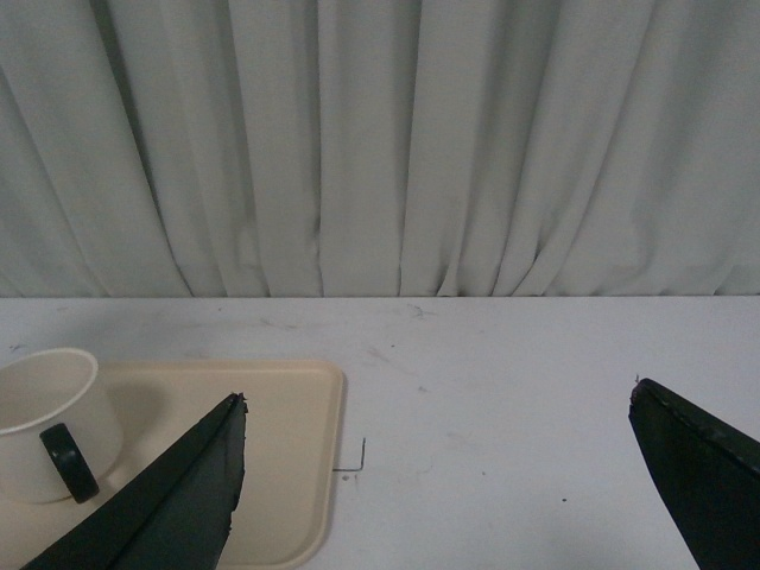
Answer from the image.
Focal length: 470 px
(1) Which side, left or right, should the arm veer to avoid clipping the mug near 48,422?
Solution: right
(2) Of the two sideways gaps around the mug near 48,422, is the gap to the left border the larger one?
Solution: no
